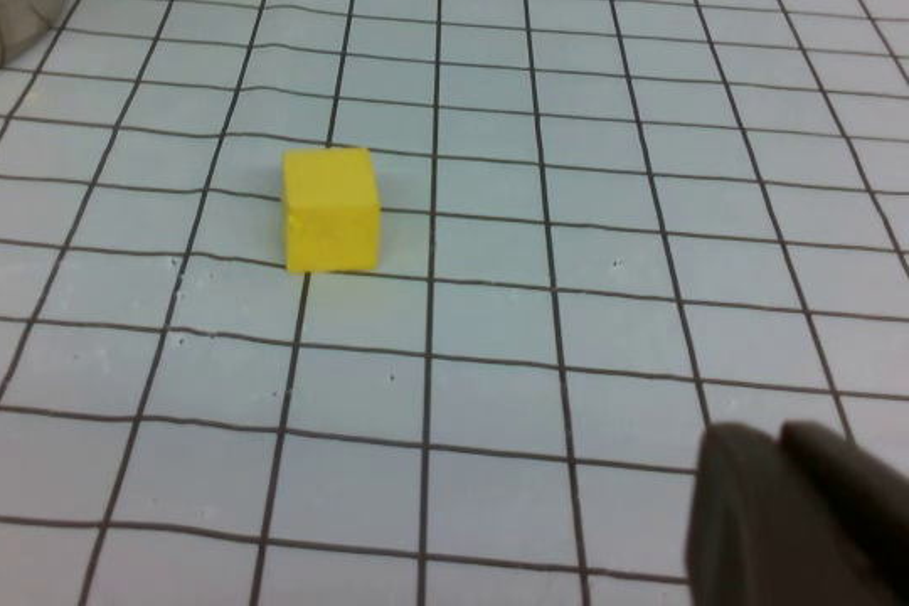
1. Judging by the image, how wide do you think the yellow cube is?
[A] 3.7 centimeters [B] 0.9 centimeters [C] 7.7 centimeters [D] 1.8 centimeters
[A] 3.7 centimeters
